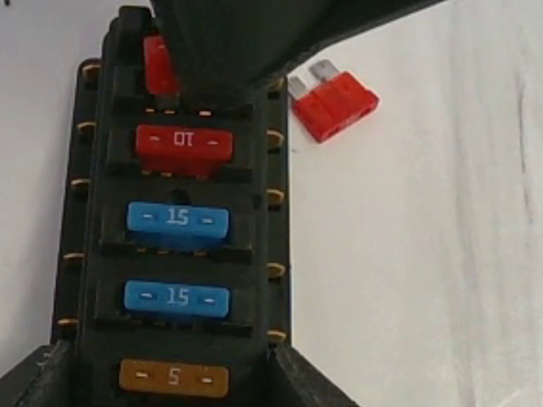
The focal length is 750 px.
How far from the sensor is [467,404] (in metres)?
0.175

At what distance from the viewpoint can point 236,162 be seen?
15.8 centimetres

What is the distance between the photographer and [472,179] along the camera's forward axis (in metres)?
0.200

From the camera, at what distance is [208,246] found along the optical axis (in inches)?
5.93

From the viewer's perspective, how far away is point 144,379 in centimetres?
13.6

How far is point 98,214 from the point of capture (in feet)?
0.502

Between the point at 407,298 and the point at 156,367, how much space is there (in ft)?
0.234

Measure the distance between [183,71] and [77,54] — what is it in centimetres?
7.2

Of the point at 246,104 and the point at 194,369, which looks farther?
the point at 246,104

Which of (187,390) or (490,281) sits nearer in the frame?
(187,390)

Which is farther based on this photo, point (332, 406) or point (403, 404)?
point (403, 404)

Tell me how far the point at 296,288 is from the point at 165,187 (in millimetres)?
43

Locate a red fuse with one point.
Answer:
(158, 62)

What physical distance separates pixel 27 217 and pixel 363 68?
97 millimetres

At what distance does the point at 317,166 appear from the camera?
0.195 meters

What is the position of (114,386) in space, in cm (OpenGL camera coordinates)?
(-3.0, -3.5, -13.9)

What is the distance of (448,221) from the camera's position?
194 millimetres

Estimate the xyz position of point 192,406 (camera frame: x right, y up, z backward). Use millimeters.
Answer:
(-15, -39, -140)
